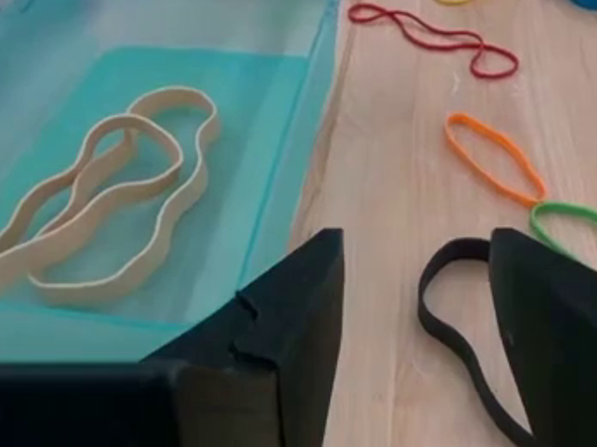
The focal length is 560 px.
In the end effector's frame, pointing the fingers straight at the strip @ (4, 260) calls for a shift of 16.7 centimeters to the left and 7.3 centimeters down.
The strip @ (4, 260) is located 21.6 centimeters from the end effector's fingertips.
